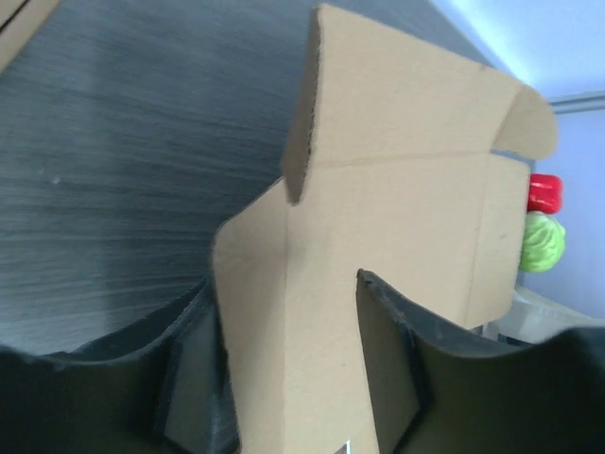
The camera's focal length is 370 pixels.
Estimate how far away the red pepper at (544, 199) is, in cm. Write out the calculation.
Real size ≈ 6.2 cm
Opposite edges: (544, 174), (544, 213)
Size in the image = 213 - 174 = 39 px
Distance = focal length × real size / size in the image = 370 × 6.2 / 39 = 58.8 cm
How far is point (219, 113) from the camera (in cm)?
22.1
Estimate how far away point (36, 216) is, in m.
0.161
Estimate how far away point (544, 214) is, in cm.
58.4
